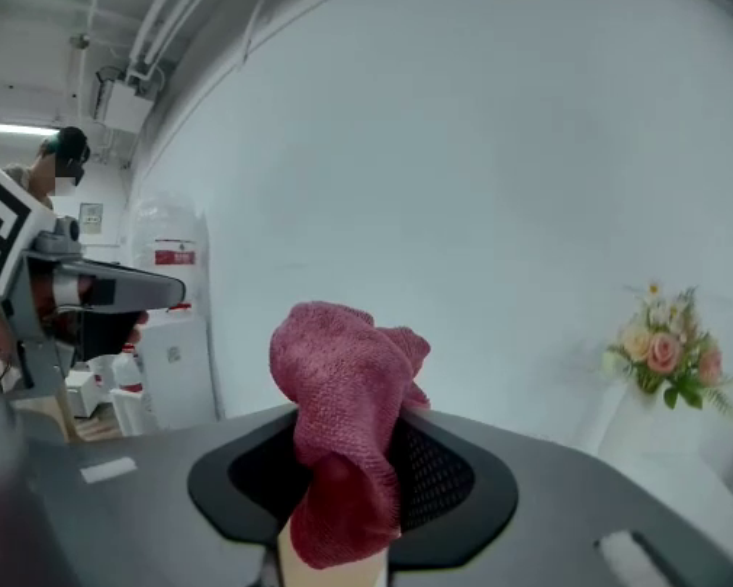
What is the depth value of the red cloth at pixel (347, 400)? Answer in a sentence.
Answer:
In camera coordinates, the red cloth at pixel (347, 400) has a depth of 7.9 cm.
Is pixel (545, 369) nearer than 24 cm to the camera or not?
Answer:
No.
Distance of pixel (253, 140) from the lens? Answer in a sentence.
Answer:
From the lens, pixel (253, 140) is about 66.1 cm away.
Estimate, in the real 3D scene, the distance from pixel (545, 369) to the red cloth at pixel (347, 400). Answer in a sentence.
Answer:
From pixel (545, 369) to the red cloth at pixel (347, 400) it is 39.5 cm.
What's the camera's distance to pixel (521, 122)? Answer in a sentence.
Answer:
Pixel (521, 122) has a depth from the camera of 29.6 cm.
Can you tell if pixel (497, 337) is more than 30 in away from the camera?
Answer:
No.
